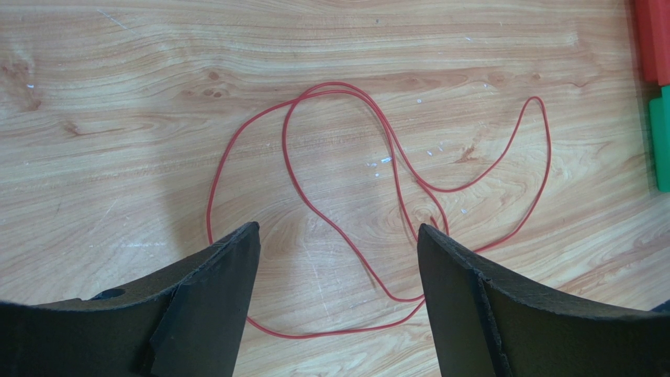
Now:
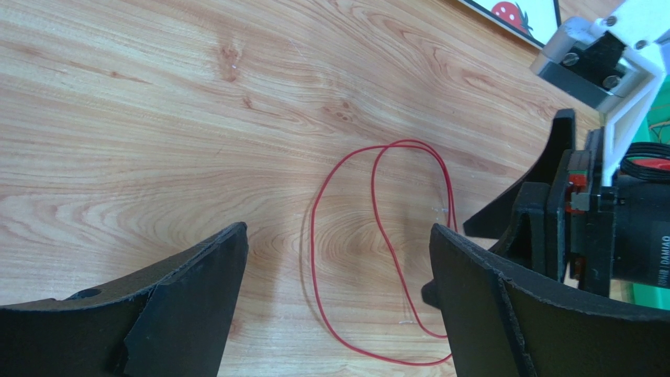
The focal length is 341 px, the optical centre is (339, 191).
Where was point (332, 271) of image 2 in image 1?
hidden
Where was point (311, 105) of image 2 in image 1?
[163, 96]
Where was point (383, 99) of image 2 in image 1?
[268, 44]
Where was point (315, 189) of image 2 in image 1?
[203, 202]
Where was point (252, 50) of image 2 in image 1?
[48, 50]
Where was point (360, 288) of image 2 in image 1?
[293, 290]
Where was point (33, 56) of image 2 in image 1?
out of view
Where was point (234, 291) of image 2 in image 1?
on the gripper
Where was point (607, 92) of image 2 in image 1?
moved
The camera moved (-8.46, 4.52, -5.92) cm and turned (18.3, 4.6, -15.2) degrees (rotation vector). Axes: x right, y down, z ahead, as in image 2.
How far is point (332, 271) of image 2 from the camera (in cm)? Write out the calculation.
Match in image 1: hidden, so can't triangulate
Depth: about 23.4 cm
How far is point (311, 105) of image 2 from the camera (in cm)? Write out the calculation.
Match in image 1: (163, 96)
Lens distortion: small
With the camera's turn undone = (163, 96) rotated by (-18.3, -4.6, 15.2) degrees = (155, 159)
Shift in x = 155 - 311 = -156 px
Pixels from centre = 155 - 339 = -184 px
Depth = (focal length * move right - pixels from centre * move ahead) / shift = (341 * (-8.46) - (-184) * (-5.92)) / (-156) = (-2884.86 - 1089.28) / (-156) = -3974.14 / (-156) = 25.5 cm
